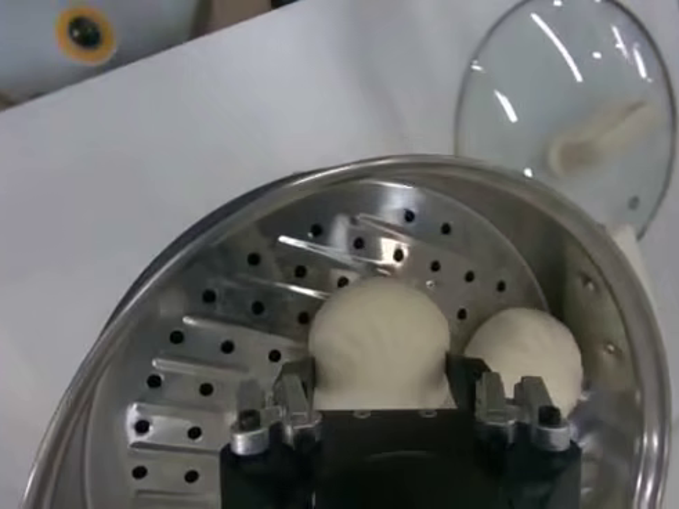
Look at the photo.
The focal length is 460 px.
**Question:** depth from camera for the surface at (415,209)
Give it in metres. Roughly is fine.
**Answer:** Estimated at 0.25 m.

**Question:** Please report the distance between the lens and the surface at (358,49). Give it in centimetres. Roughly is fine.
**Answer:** The surface at (358,49) sits about 40 cm away.

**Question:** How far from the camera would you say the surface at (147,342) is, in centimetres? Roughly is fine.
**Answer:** I'd estimate 22 cm.

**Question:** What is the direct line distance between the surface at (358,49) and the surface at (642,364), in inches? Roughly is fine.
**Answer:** My estimate is 13 in.

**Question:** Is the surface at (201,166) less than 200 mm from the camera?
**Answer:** nope

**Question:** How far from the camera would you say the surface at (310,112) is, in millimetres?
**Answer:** 387 mm or so.

